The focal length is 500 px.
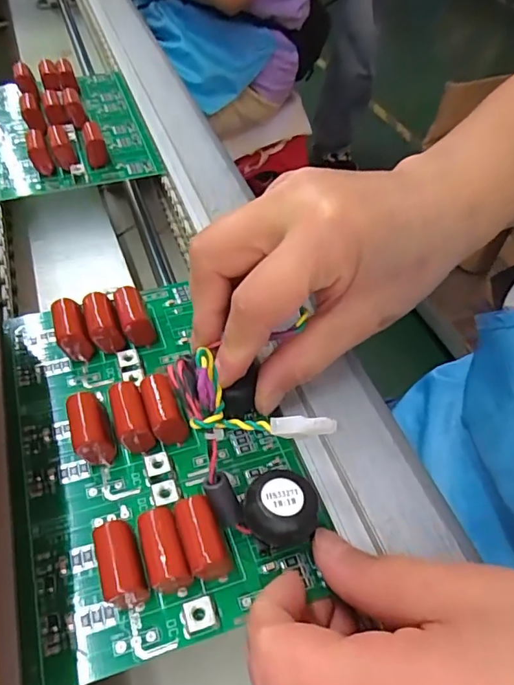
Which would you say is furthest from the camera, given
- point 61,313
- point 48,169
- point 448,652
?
point 48,169

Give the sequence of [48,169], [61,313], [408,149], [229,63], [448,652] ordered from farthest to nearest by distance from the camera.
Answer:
[408,149]
[229,63]
[48,169]
[61,313]
[448,652]

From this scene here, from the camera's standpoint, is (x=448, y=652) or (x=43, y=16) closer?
(x=448, y=652)

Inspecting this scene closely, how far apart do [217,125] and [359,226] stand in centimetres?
84.5

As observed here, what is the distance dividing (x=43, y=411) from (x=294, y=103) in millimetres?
1010

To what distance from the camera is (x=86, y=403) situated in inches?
8.19

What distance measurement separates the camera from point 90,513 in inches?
7.82

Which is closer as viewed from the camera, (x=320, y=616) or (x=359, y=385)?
(x=320, y=616)

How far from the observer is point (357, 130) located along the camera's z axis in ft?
6.369

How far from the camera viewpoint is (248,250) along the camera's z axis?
19.6cm

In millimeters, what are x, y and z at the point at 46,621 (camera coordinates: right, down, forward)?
(-78, 104, 170)

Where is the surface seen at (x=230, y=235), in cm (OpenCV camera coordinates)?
(-1.2, -4.0, 19.5)

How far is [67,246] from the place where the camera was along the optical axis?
1.267 ft

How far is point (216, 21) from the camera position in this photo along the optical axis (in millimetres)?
881

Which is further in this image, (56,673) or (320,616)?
(320,616)

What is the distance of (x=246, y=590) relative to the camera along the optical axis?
0.606 feet

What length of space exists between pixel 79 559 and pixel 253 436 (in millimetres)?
90

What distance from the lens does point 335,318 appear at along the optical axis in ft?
0.673

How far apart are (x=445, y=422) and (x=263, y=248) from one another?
0.222m

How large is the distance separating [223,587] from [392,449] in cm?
9.2

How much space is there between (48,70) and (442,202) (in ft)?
1.249

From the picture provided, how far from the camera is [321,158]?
74.73 inches

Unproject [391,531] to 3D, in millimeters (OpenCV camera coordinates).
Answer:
(51, 76, 195)
